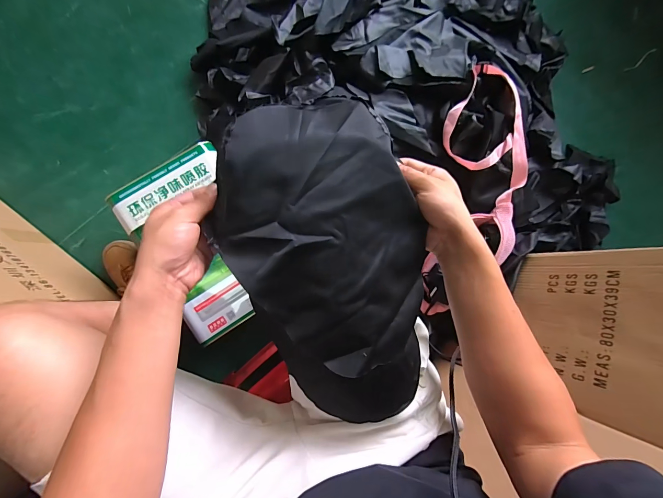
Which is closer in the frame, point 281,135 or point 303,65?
point 281,135

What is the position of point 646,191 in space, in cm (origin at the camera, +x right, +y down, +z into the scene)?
(99.3, -18.0, 99.3)

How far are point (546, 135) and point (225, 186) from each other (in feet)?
2.428

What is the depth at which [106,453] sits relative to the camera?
0.880 ft

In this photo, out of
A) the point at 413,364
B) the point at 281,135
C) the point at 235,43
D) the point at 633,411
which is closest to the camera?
the point at 281,135

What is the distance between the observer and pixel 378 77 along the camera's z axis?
699mm

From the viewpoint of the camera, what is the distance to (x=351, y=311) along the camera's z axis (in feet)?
1.089

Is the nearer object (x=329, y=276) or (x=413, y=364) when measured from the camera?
(x=329, y=276)

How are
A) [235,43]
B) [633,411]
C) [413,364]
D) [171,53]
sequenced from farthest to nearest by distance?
[171,53], [235,43], [633,411], [413,364]

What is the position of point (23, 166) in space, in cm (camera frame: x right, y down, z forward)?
(-76.6, -20.5, 78.3)

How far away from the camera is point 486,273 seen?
0.348 m

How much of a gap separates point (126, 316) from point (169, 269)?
0.182ft

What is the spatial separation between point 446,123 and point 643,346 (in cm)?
50.0

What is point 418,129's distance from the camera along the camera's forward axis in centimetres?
64.5

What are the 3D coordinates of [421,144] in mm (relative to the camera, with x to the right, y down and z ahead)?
(183, -214, 643)

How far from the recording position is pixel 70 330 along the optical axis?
0.345m

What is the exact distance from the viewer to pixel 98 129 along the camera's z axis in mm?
825

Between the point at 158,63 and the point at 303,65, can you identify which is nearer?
the point at 303,65

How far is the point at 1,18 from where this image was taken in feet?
2.641

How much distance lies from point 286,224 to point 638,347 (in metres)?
0.571

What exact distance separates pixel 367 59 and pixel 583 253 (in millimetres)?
595

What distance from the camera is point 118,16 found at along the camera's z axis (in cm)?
84.3

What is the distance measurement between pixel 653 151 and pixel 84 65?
1.663m
